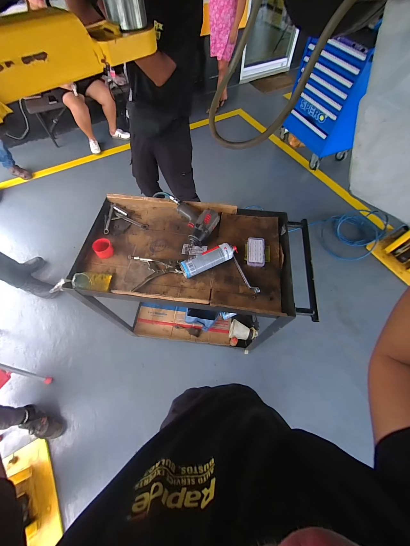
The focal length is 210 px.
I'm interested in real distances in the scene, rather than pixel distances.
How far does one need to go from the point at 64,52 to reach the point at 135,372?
59.88 inches

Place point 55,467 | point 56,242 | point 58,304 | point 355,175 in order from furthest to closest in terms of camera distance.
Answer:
point 56,242 > point 58,304 > point 55,467 > point 355,175

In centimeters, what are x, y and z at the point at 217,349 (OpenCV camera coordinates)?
(8.6, 53.6, 146.5)

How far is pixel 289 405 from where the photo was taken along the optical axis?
1.44 meters

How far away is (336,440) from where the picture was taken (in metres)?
1.32

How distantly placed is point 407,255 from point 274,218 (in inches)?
62.73

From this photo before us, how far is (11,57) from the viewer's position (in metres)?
0.25

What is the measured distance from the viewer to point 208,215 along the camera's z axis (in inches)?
33.63

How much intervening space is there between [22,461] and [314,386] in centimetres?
183.5

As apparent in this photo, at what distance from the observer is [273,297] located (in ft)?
2.49

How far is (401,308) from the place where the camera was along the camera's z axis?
0.27 meters

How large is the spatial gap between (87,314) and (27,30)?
1592 mm

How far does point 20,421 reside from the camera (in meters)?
1.16

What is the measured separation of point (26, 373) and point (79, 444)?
1.846ft

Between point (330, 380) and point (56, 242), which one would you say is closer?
point (330, 380)

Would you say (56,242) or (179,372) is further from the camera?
(56,242)

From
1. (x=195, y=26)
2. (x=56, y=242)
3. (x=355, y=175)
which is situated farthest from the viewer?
(x=56, y=242)

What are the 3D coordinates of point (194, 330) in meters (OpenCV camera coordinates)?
(-0.069, 0.391, 1.434)

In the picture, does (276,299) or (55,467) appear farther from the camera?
(55,467)

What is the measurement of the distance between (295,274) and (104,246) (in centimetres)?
76.6

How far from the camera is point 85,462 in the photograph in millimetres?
1207

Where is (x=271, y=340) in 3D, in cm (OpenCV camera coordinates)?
(48.7, 49.2, 153.0)

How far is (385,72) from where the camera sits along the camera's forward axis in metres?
0.20
